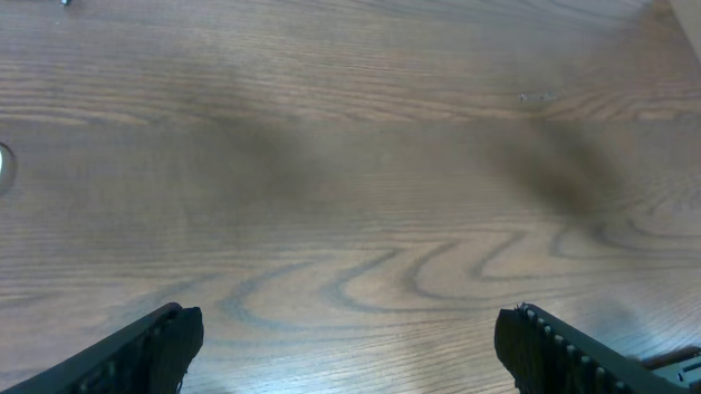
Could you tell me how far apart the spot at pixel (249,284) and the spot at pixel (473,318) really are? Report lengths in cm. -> Just about 27 cm.
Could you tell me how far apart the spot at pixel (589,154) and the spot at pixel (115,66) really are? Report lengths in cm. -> Just about 70 cm.
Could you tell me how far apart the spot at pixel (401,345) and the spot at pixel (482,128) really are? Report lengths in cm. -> Just about 34 cm.
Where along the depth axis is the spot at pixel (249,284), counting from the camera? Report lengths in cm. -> Close to 39 cm.
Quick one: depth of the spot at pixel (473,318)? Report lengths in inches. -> Estimated at 18 in.
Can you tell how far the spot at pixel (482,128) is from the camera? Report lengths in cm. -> The depth is 55 cm.
